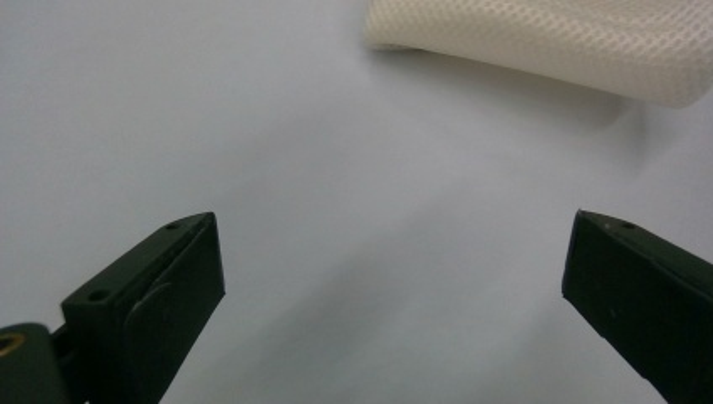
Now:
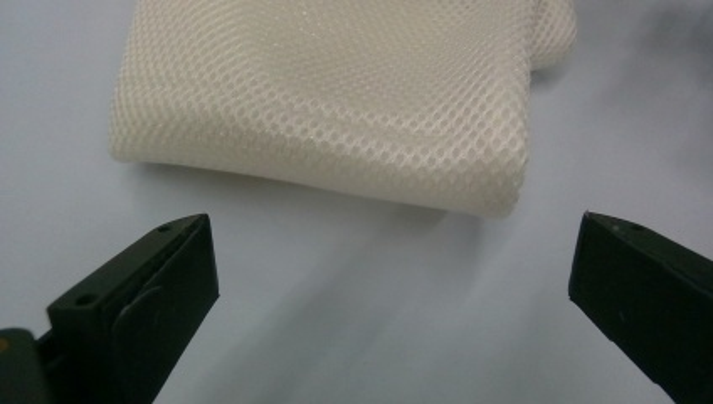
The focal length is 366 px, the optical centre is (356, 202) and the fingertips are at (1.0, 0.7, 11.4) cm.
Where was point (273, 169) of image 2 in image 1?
[492, 53]
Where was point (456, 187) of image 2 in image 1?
[651, 69]
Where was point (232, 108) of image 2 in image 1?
out of view
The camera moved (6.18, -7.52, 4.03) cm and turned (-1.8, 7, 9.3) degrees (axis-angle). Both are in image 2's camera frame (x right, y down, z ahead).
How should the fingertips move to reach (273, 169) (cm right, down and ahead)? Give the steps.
Same point in image 1: (492, 53)
Lens distortion: small
Corrected for the turn = (492, 53) rotated by (1.8, -7, -9.3) degrees = (419, 28)
Disparity in x = 419 − 273 = 146 px
Pixels from centre = 419 − 356 = 63 px
Depth = (focal length × move right − pixels from centre × move ahead) / disparity = (366 × 6.18 − 63 × 4.03) / 146 = (2261.88 − 253.89) / 146 = 2007.99 / 146 = 13.8 cm
Right of the camera = (x − centre x) × depth / focal length = (273 − 356) × 13.8 / 366 = -3.1 cm
Down from the camera = (y − centre y) × depth / focal length = (169 − 202) × 13.8 / 366 = -1.2 cm
From the fingertips = (right, down, depth) − fingertips = (-3.1, -1.2, 13.8) − (1.0, 0.7, 11.4) = (-4.1, -1.9, 2.4) cm
If I closed now, would that point be between the fingertips? no
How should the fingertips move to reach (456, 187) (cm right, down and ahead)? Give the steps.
Same point in image 1: (651, 69)
Lens distortion: small
Corrected for the turn = (651, 69) rotated by (1.8, -7, -9.3) degrees = (563, 28)
Disparity in y = 28 − 187 = -159 px
Pixels from centre = 28 − 202 = -174 px
Depth = (focal length × move down − pixels from centre × move ahead) / disparity = (366 × (-7.52) − (-174) × 4.03) / (-159) = (-2752.32 − (-701.22)) / (-159) = -2051.1 / (-159) = 12.9 cm
Right of the camera = (x − centre x) × depth / focal length = (456 − 356) × 12.9 / 366 = 3.5 cm
Down from the camera = (y − centre y) × depth / focal length = (187 − 202) × 12.9 / 366 = -0.5 cm
From the fingertips = (right, down, depth) − fingertips = (3.5, -0.5, 12.9) − (1.0, 0.7, 11.4) = (2.5, -1.2, 1.5) cm
If I closed now, would that point be between the fingertips? no
